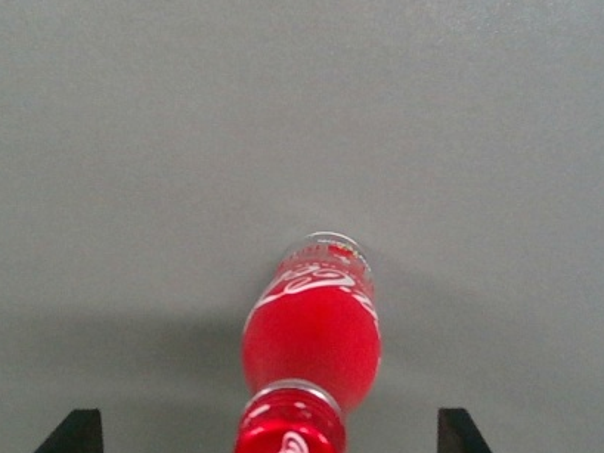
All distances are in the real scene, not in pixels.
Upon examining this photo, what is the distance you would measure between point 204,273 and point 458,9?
19.6 centimetres

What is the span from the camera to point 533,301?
312 millimetres

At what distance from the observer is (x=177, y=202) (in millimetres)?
316

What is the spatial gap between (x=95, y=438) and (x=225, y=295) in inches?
7.22

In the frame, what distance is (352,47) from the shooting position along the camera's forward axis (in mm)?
297

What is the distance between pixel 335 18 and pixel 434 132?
0.259 feet

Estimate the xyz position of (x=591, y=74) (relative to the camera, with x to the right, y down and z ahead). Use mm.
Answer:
(149, -79, 292)

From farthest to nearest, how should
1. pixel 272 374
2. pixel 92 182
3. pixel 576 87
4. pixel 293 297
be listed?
pixel 92 182, pixel 576 87, pixel 293 297, pixel 272 374

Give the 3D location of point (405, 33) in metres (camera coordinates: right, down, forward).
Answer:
(0.054, -0.100, 0.295)

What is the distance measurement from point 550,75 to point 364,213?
11.9 centimetres

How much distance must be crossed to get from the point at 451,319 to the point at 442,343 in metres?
0.015

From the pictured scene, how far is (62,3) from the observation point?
303mm

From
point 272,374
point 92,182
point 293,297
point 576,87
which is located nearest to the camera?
point 272,374

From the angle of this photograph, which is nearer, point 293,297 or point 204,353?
point 293,297

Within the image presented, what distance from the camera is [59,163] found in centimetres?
31.7

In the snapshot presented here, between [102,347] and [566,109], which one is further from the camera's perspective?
[102,347]

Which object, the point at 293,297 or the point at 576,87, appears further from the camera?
the point at 576,87

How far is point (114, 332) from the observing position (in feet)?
1.086

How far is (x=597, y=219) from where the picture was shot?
0.995 ft

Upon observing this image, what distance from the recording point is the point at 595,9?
0.287 metres

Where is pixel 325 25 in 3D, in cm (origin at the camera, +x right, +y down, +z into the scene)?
(1.2, -10.5, 29.7)

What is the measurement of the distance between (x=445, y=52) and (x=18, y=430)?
332mm

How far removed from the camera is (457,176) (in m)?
0.304
